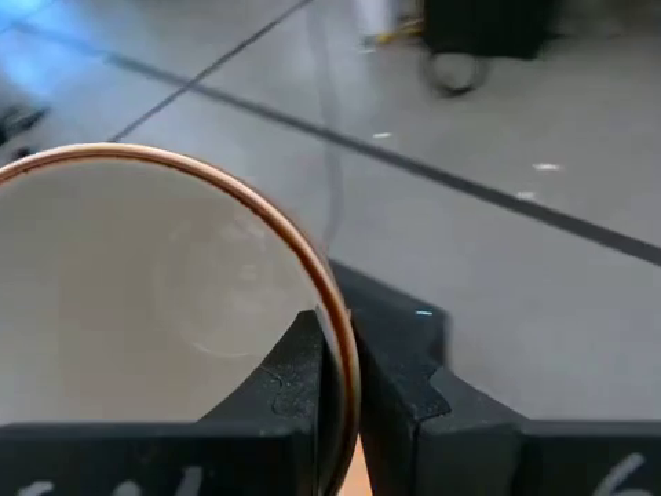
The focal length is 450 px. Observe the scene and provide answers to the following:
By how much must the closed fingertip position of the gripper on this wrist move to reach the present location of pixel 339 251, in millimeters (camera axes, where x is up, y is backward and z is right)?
(6, -1619, 28)

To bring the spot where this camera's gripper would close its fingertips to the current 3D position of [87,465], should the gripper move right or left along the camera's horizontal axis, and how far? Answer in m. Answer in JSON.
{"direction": "left", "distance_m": 0.022}

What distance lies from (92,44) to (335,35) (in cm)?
191.4

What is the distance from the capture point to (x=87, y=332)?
0.126 metres

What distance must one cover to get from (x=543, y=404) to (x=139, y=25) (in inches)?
145.57

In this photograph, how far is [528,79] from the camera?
2133 millimetres

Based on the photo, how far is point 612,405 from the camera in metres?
1.202

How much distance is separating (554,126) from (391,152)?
0.658m

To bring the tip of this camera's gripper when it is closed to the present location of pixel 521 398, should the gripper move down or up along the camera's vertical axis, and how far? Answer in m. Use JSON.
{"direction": "down", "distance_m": 0.393}

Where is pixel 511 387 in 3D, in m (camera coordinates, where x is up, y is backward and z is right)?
(-0.389, -1.282, 0.501)

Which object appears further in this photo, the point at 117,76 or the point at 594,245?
the point at 117,76

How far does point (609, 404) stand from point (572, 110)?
4.082 ft

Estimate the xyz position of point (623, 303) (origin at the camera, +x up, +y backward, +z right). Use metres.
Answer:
(-0.163, -1.366, 0.849)

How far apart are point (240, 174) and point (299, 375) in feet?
7.139

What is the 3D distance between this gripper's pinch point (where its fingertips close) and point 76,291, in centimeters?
7.6

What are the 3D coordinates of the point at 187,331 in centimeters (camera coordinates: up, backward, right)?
(-2.6, -13.6, -4.4)

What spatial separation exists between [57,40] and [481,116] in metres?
3.366

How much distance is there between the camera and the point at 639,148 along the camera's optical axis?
1.727m

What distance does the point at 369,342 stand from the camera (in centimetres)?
8.8

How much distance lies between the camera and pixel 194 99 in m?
2.710

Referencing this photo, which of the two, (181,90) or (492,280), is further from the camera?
(181,90)

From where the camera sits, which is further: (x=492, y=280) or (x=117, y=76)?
(x=117, y=76)

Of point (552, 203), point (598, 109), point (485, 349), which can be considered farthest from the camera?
point (598, 109)

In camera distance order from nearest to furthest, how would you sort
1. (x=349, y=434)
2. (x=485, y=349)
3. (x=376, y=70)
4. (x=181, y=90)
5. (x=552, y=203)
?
1. (x=349, y=434)
2. (x=485, y=349)
3. (x=552, y=203)
4. (x=376, y=70)
5. (x=181, y=90)

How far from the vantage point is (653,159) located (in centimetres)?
168.1

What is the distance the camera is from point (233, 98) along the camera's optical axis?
2.605 metres

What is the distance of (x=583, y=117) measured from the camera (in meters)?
1.893
